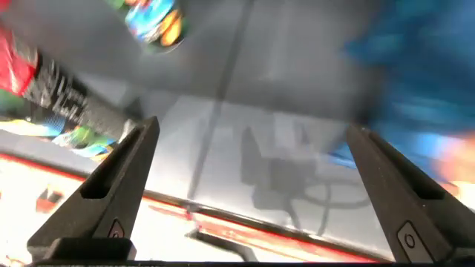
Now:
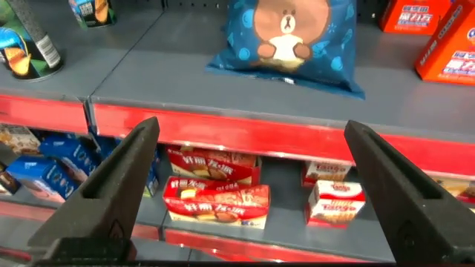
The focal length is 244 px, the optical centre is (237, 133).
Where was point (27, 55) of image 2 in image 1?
hidden
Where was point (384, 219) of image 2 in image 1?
on the gripper
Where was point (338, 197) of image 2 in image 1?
hidden
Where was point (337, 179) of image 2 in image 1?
hidden
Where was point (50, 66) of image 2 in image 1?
hidden
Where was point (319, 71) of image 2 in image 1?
out of view
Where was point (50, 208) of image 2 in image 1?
hidden
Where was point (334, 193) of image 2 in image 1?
hidden
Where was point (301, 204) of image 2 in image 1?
hidden
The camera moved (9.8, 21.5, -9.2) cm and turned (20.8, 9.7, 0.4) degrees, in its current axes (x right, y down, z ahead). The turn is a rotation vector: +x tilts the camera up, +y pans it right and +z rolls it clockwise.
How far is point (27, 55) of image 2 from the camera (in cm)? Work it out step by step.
In image 1: hidden, so can't triangulate
Depth by eye ≈ 29.0 cm
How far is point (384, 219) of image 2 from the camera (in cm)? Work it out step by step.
In image 1: it moves with the camera, so can't triangulate
Depth by eye ≈ 9.2 cm
